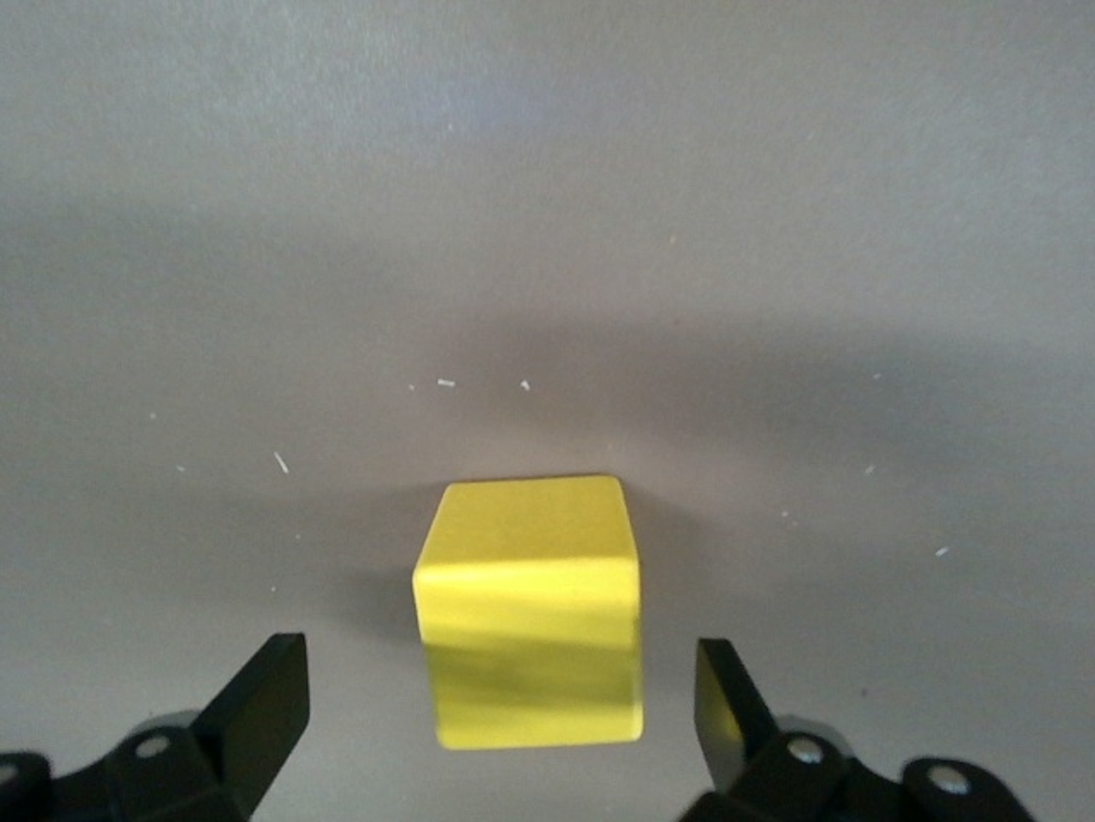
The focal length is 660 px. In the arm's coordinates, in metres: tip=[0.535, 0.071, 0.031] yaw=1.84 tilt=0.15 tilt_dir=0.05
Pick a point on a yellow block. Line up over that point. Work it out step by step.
Yellow block: pixel (532, 625)
Where the gripper would land: (508, 654)
Error right in the picture ~ 0.007 m
Error up in the picture ~ 0.019 m
Picture right, in the arm's axes = (cos(yaw), sin(yaw)) = (cos(1.84), sin(1.84)) = (-0.266, 0.964)
Picture up, in the arm's axes = (-sin(yaw), cos(yaw)) = (-0.964, -0.266)
Move = error right * picture right + error up * picture up = 0.007 * (-0.266, 0.964) + 0.019 * (-0.964, -0.266) = (-0.020, 0.002) m
Goal = tip + move = (0.535, 0.071) + (-0.020, 0.002) = (0.515, 0.073) m
Distance to move = sqrt((-0.020)**2 + 0.002**2) = 0.02010 m
Lined up before moving (within 0.02 m)? 0.02010 >= 0.02, so no
